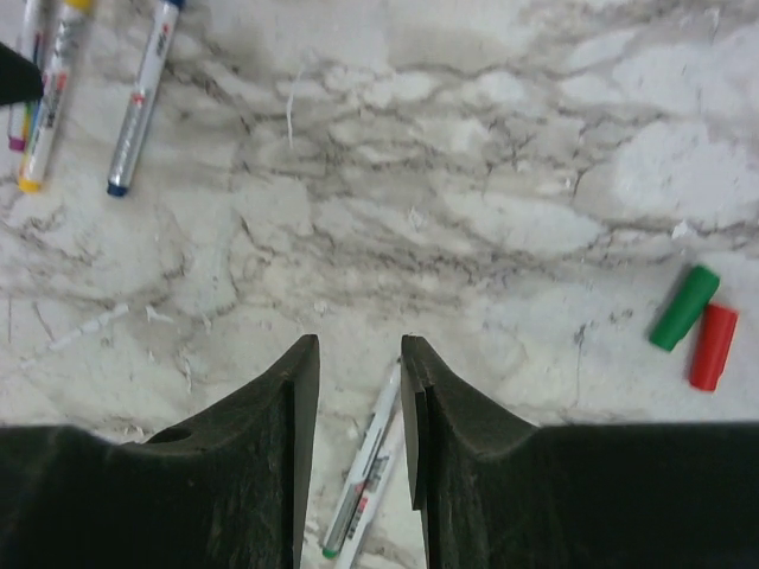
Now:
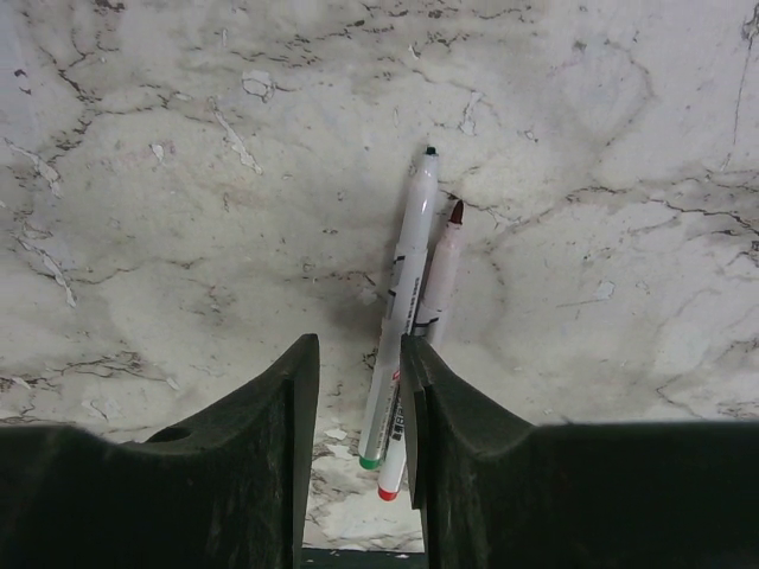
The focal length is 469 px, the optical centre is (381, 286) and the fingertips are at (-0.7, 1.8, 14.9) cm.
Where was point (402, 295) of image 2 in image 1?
[369, 439]
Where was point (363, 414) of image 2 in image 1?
[332, 513]
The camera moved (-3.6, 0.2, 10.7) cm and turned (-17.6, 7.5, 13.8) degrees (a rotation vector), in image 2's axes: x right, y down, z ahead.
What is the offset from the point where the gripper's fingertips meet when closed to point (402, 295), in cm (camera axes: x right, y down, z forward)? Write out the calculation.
Match in image 1: (369, 439)
Lens distortion: small
Without the rotation = (369, 439) rotated by (17.6, -7.5, -13.8) degrees = (328, 297)
Parallax in x = 328 - 402 = -74 px
Pixels from centre = 328 - 381 = -53 px
Depth = (focal length × move right - pixels from centre × move ahead) / parallax = (469 × (-3.6) - (-53) × 10.7) / (-74) = (-1688.4 - (-567.1)) / (-74) = -1121.3 / (-74) = 15.2 cm
Right of the camera = (x - centre x) × depth / focal length = (402 - 381) × 15.2 / 469 = 0.7 cm
Down from the camera = (y - centre y) × depth / focal length = (295 - 286) × 15.2 / 469 = 0.3 cm
From the fingertips = (right, down, depth) - fingertips = (0.7, 0.3, 15.2) - (-0.7, 1.8, 14.9) = (1.4, -1.5, 0.3) cm
Between the fingers? maybe
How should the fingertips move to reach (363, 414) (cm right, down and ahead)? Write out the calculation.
Match in image 1: (332, 513)
Lens distortion: small
Without the rotation = (332, 513) rotated by (17.6, -7.5, -13.8) degrees = (312, 368)
Parallax in x = 312 - 363 = -51 px
Pixels from centre = 312 - 381 = -69 px
Depth = (focal length × move right - pixels from centre × move ahead) / parallax = (469 × (-3.6) - (-69) × 10.7) / (-51) = (-1688.4 - (-738.3)) / (-51) = -950.1 / (-51) = 18.6 cm
Right of the camera = (x - centre x) × depth / focal length = (363 - 381) × 18.6 / 469 = -0.7 cm
Down from the camera = (y - centre y) × depth / focal length = (414 - 286) × 18.6 / 469 = 5.1 cm
From the fingertips = (right, down, depth) - fingertips = (-0.7, 5.1, 18.6) - (-0.7, 1.8, 14.9) = (0.0, 3.3, 3.7) cm
Between the fingers? no
